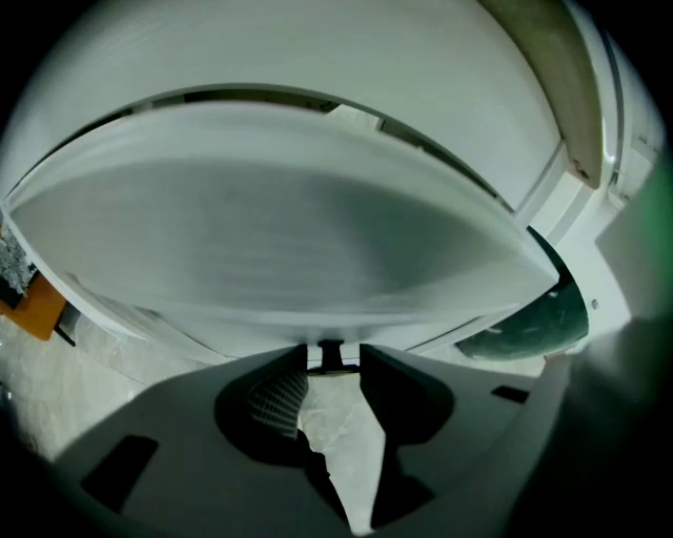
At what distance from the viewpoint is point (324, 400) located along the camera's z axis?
17.99 inches

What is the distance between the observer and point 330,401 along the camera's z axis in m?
0.46

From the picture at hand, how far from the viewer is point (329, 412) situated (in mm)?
434

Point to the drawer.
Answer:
(274,232)
